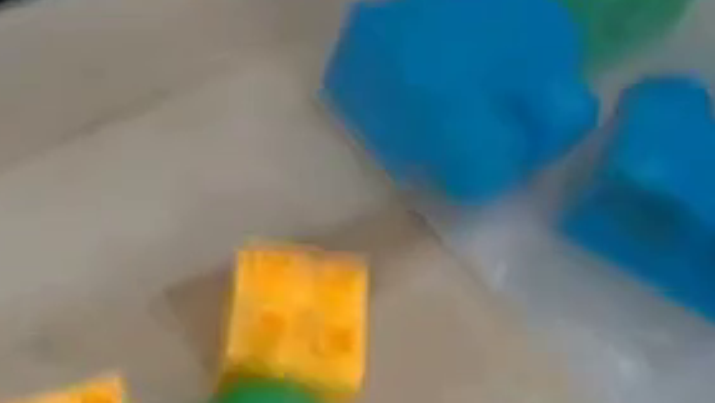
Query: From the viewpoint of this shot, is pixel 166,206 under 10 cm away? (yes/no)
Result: No
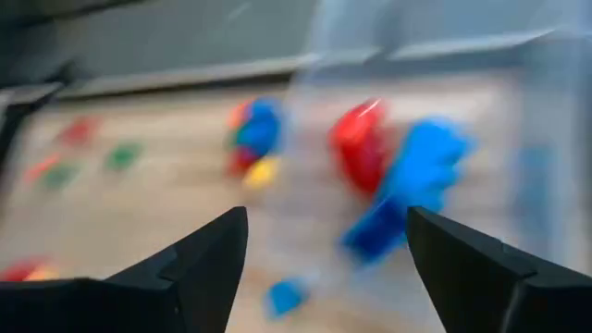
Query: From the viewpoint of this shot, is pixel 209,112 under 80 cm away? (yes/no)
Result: Yes
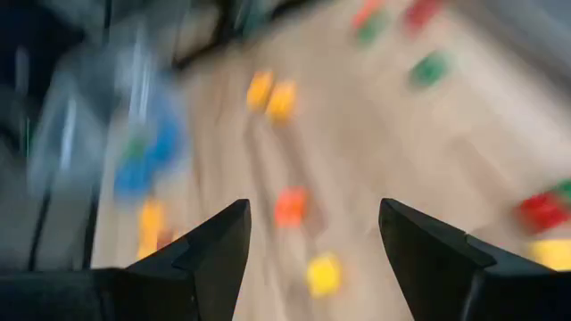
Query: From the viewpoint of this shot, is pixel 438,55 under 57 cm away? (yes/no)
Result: Yes
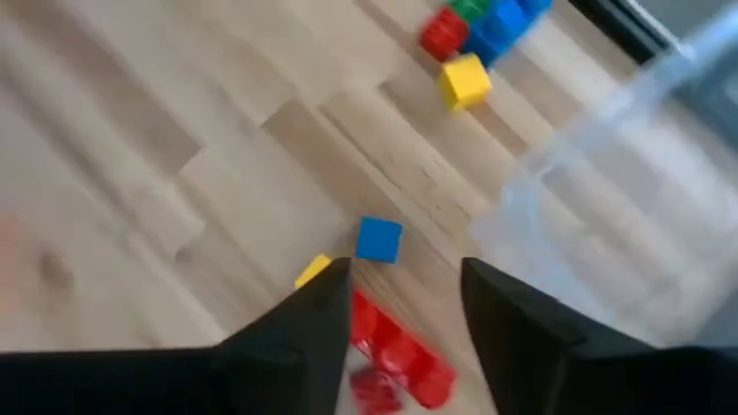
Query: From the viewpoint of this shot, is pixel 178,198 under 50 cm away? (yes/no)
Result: Yes
